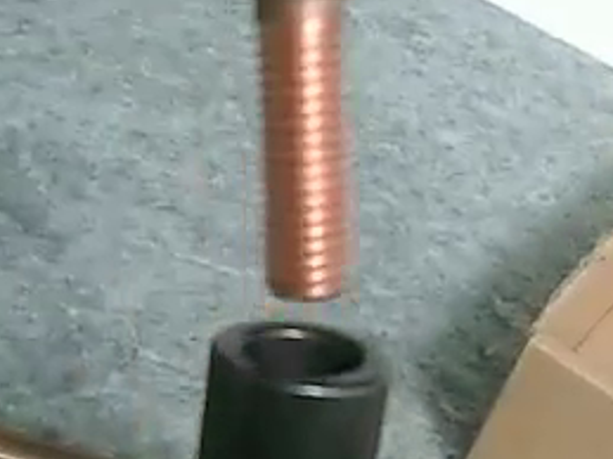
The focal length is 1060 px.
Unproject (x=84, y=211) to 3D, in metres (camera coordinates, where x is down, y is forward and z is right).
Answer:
(-0.005, 0.304, -0.063)

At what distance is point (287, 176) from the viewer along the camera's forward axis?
0.104 m

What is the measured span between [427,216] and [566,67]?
142mm

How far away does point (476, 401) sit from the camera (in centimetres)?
28.4

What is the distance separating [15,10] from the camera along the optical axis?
14.86 inches

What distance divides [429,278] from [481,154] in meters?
0.078

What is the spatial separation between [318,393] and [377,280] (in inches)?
8.43

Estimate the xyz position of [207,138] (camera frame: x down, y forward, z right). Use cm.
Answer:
(-2.9, 34.6, -3.2)

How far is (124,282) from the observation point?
285 millimetres

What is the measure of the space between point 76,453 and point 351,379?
0.143 metres

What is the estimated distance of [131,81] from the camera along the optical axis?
1.182 feet

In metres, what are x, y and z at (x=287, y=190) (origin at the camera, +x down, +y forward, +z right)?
(-0.004, 0.104, -0.002)

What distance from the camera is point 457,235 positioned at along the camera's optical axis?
0.339m

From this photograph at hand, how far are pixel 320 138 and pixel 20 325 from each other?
0.181 meters

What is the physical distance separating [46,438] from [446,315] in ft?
0.400

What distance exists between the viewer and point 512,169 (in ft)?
1.242

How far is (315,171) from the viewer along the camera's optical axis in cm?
10.3

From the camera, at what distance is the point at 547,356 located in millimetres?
227
